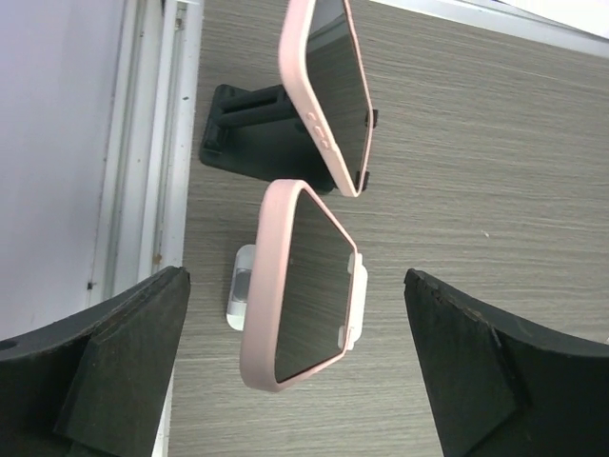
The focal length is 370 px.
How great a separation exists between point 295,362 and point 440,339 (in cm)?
5.3

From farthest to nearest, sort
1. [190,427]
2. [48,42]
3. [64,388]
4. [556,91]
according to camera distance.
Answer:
[556,91] > [190,427] > [48,42] > [64,388]

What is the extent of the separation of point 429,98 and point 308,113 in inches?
9.45

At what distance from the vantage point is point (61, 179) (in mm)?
231

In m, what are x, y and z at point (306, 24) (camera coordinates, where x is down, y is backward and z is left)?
(-0.085, -0.154, -0.001)

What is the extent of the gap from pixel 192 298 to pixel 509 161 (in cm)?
33.7

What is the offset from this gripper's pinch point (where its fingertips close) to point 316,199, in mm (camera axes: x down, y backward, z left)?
(-31, -2, -8)

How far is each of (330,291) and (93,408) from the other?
0.126 metres

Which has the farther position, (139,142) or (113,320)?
(139,142)

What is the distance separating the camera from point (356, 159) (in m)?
0.256

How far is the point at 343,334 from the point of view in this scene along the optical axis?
0.242m

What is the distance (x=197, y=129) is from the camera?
0.305 m

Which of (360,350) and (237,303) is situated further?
(360,350)

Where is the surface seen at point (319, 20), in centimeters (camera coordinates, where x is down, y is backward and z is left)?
(-9.4, -16.6, -0.6)

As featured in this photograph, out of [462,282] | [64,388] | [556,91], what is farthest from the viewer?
[556,91]

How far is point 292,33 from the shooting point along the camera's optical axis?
15.3 cm

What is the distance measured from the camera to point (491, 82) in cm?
39.4

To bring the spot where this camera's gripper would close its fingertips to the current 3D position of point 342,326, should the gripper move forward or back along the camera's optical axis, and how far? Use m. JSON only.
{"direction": "forward", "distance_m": 0.087}

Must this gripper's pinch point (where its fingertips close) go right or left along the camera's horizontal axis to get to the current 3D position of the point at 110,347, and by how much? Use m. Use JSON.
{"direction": "left", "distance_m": 0.043}

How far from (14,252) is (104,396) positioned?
0.148 m

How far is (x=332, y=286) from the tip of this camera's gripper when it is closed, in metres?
0.052

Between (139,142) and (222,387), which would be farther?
(139,142)

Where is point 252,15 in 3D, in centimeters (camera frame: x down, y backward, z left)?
(-19.3, -33.4, 4.8)

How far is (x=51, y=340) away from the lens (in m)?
0.077

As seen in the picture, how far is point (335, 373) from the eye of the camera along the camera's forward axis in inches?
11.90

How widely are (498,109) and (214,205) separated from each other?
12.20 inches

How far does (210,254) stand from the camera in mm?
292
